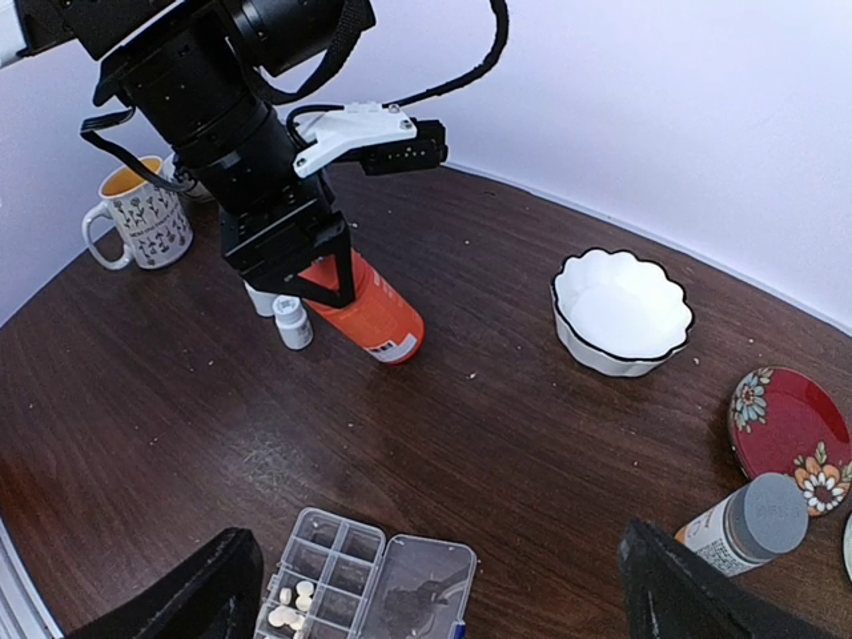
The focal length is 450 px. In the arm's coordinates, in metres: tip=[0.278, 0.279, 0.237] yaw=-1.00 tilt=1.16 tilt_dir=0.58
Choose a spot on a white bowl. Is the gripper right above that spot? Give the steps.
White bowl: pixel (626, 318)
Spot straight below the gripper: (448, 621)
Offset right in the image ~ 0.183 m
Offset up in the image ~ 0.258 m
Image right, in the arm's axes = (cos(yaw), sin(yaw)) = (cos(-1.00), sin(-1.00)) = (0.540, -0.841)
Image up, in the arm's axes = (-sin(yaw), cos(yaw)) = (0.841, 0.540)
Move = offset right * image right + offset up * image up = 0.183 * (0.540, -0.841) + 0.258 * (0.841, 0.540) = (0.316, -0.015) m
Target = tip + move = (0.278, 0.279) + (0.316, -0.015) = (0.594, 0.264) m
Distance to move = sqrt(0.316**2 + (-0.015)**2) = 0.316 m
Lined up (within 0.02 m)? 0.316 >= 0.02, so no
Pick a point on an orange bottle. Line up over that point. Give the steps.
Orange bottle: pixel (380, 320)
Spot straight below the gripper: (448, 621)
Offset right in the image ~ -0.045 m
Offset up in the image ~ 0.209 m
Image right, in the arm's axes = (cos(yaw), sin(yaw)) = (cos(-1.00), sin(-1.00)) = (0.540, -0.841)
Image up, in the arm's axes = (-sin(yaw), cos(yaw)) = (0.841, 0.540)
Move = offset right * image right + offset up * image up = -0.045 * (0.540, -0.841) + 0.209 * (0.841, 0.540) = (0.151, 0.151) m
Target = tip + move = (0.278, 0.279) + (0.151, 0.151) = (0.429, 0.430) m
Distance to move = sqrt(0.151**2 + 0.151**2) = 0.214 m
Lined up before the move (within 0.02 m)? 0.214 >= 0.02, so no
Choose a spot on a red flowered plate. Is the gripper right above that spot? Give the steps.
Red flowered plate: pixel (788, 429)
Spot straight below the gripper: (448, 621)
Offset right in the image ~ 0.329 m
Offset up in the image ~ 0.118 m
Image right, in the arm's axes = (cos(yaw), sin(yaw)) = (cos(-1.00), sin(-1.00)) = (0.540, -0.841)
Image up, in the arm's axes = (-sin(yaw), cos(yaw)) = (0.841, 0.540)
Move = offset right * image right + offset up * image up = 0.329 * (0.540, -0.841) + 0.118 * (0.841, 0.540) = (0.277, -0.213) m
Target = tip + move = (0.278, 0.279) + (0.277, -0.213) = (0.555, 0.066) m
Distance to move = sqrt(0.277**2 + (-0.213)**2) = 0.349 m
Lined up (within 0.02 m)? 0.349 >= 0.02, so no
